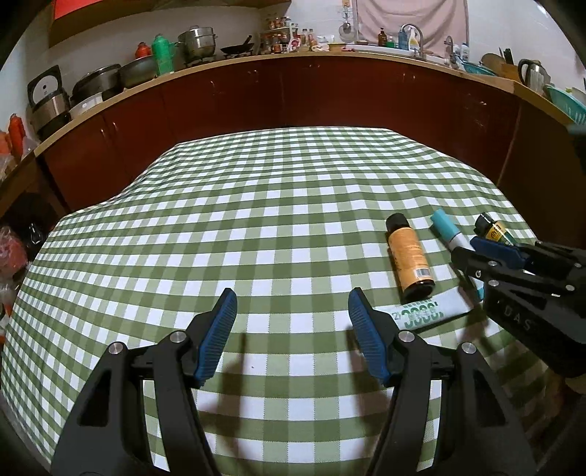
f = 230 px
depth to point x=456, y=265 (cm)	15
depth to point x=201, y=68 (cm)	95
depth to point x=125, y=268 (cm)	18
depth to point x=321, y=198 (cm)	23
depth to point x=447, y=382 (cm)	6
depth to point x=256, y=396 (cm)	11
